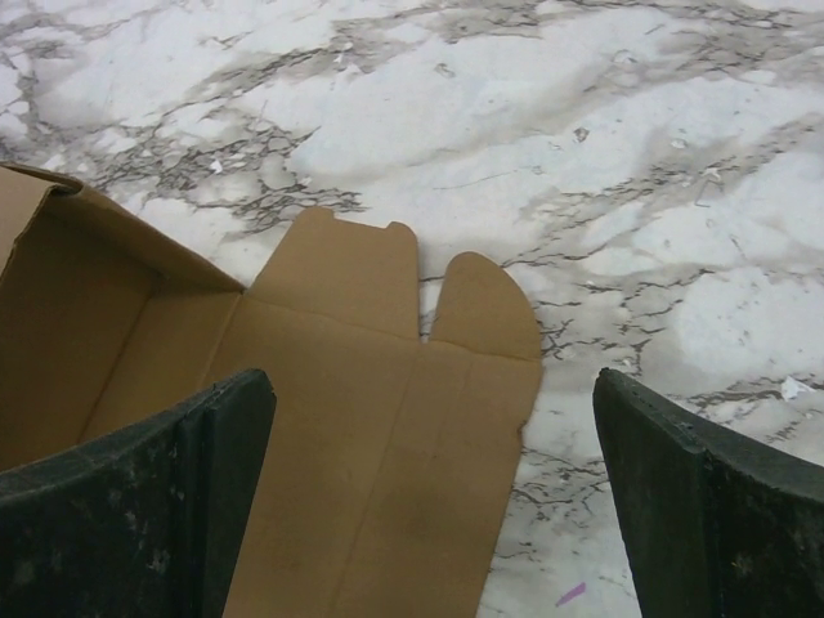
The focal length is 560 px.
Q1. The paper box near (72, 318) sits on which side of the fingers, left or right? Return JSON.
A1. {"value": "left"}

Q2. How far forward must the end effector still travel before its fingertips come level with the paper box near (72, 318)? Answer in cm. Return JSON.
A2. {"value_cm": 6.6}

